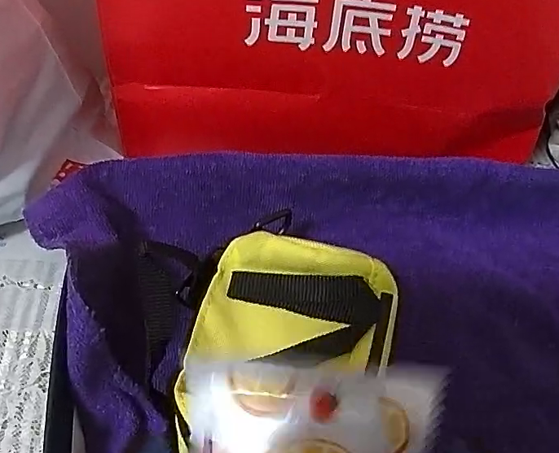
Operator: What is the distance between the camera and the spot at x=307, y=223? In cm, please. Number only.
Robot: 22.7
Operator: How far is the spot at x=307, y=223 away from the spot at x=86, y=396? In cm, please. Number only.
Robot: 12.1
Operator: how far away is the spot at x=294, y=274 from the spot at x=81, y=232
In cm, please. Number only.
Robot: 8.2
Operator: Need the camera-distance difference: the spot at x=200, y=135 minus the spot at x=86, y=396. In cm, please. Number only.
Robot: 9.3
Operator: Who's closer to the camera, the spot at x=280, y=226 or the spot at x=294, y=274?
Robot: spot at x=294, y=274
Operator: Tell me how far into the scene the spot at x=256, y=279 sits, measured from the camera. In cm, please. Number only.
Robot: 19.1
